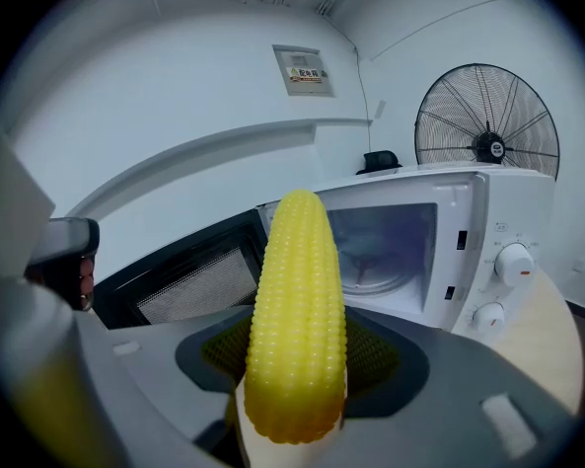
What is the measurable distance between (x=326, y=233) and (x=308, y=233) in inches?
0.51

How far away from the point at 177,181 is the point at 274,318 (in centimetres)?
119.1

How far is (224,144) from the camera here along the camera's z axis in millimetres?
925

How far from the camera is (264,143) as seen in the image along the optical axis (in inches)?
40.13

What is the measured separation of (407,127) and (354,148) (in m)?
0.522

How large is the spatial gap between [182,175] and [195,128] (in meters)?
0.325

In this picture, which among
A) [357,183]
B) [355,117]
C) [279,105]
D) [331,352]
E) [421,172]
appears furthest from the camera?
[355,117]

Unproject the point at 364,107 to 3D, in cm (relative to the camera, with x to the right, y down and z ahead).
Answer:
(66.2, -120.9, 107.0)

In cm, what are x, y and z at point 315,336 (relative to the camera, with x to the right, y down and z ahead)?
(1.0, 4.8, 6.1)

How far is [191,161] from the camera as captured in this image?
872 millimetres

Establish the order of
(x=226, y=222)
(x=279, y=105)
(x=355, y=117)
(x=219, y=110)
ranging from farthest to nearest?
(x=355, y=117) > (x=279, y=105) > (x=219, y=110) > (x=226, y=222)

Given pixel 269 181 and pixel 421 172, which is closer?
pixel 421 172

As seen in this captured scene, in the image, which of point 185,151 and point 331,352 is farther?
point 185,151

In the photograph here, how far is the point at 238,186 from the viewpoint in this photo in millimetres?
1020

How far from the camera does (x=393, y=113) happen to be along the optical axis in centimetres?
95.6

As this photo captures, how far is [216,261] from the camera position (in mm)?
266

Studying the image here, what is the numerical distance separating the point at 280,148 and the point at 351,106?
774mm

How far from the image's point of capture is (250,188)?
1.050 metres

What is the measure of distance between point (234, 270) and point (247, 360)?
24.9 centimetres

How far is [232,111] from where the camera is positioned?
2.512ft

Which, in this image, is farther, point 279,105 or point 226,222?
point 279,105

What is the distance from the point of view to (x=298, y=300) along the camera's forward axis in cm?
6.9

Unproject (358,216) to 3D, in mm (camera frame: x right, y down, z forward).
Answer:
(219, -58, 465)
